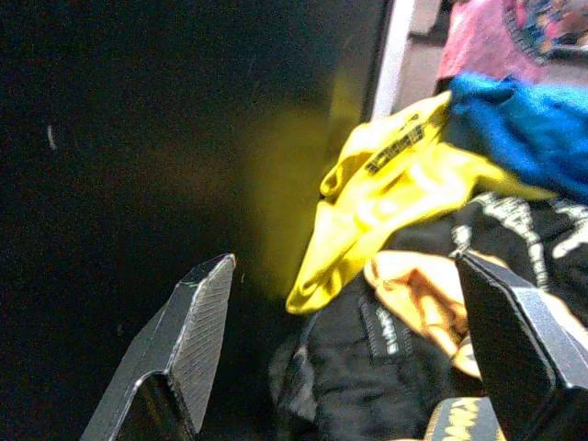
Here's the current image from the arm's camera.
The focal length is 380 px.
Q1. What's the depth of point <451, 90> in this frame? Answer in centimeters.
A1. 35.7cm

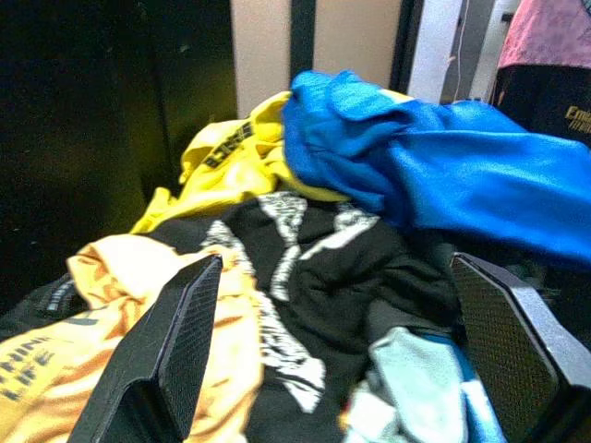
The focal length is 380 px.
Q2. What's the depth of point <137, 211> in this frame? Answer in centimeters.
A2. 37.9cm

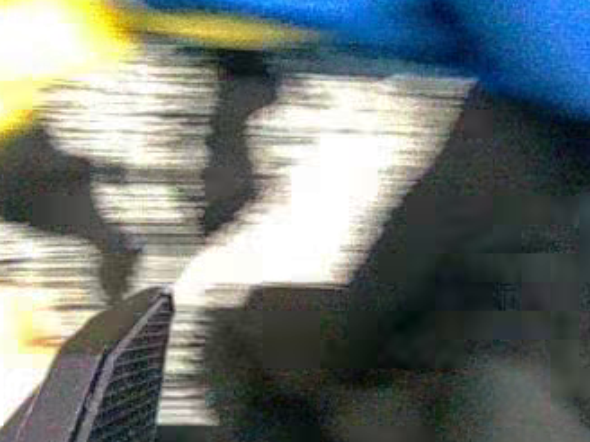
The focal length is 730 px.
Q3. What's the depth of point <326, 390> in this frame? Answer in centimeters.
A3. 13.0cm

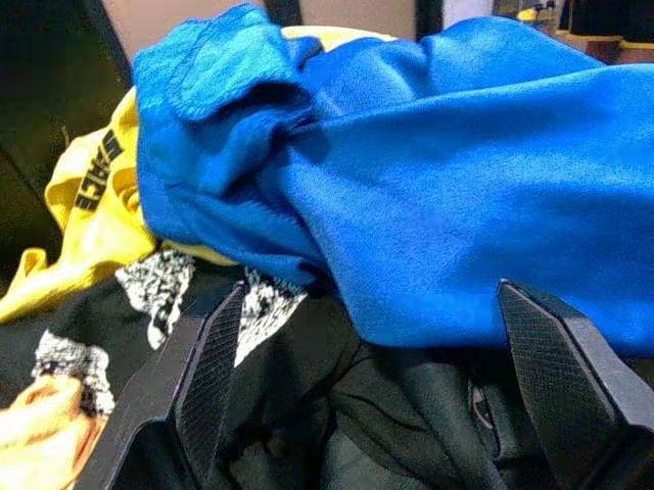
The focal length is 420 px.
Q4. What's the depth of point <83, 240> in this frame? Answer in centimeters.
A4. 21.9cm

